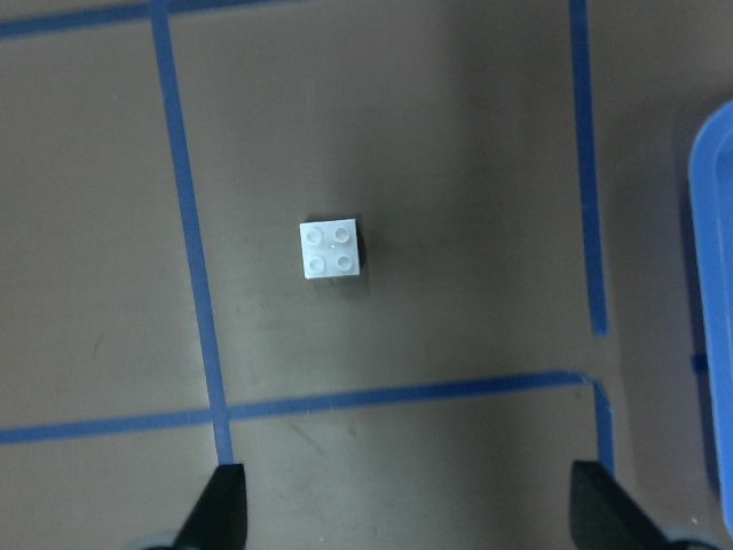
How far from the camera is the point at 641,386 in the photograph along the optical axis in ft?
1.010

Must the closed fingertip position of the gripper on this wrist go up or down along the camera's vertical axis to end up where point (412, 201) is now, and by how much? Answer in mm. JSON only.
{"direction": "up", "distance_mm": 99}

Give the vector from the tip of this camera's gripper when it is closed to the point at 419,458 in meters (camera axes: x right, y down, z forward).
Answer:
(0.017, 0.052, 0.156)

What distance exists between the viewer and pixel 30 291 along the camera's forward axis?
0.308 meters

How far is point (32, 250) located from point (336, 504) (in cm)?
23.2

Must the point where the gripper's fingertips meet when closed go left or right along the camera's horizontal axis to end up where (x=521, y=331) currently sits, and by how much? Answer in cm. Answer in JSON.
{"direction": "right", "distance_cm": 7.5}

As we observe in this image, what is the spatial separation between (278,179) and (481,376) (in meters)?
0.163

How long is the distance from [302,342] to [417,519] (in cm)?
12.9

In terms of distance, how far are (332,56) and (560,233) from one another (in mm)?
159

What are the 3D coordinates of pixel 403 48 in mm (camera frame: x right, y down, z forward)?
(17, -122, 287)

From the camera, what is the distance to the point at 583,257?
301 mm

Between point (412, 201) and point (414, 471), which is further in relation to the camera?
point (414, 471)

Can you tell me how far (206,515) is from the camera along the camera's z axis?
117mm

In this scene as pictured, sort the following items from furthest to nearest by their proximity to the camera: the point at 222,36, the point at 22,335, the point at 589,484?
the point at 22,335 → the point at 222,36 → the point at 589,484

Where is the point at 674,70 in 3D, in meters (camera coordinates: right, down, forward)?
(0.163, -0.110, 0.285)

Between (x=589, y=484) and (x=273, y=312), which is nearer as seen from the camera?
(x=589, y=484)

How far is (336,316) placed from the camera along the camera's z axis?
0.305m

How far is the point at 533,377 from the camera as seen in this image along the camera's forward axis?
0.310m

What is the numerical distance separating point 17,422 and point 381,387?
0.727 feet

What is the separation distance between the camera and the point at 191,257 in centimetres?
30.5

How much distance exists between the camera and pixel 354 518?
0.318 metres

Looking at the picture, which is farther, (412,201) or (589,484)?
(412,201)

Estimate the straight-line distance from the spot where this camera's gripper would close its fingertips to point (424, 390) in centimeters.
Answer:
15.4

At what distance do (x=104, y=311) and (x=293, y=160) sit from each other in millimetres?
140

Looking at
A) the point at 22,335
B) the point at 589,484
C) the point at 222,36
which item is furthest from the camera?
the point at 22,335

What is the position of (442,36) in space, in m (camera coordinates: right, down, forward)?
(0.038, -0.129, 0.286)

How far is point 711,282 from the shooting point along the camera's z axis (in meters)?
0.295
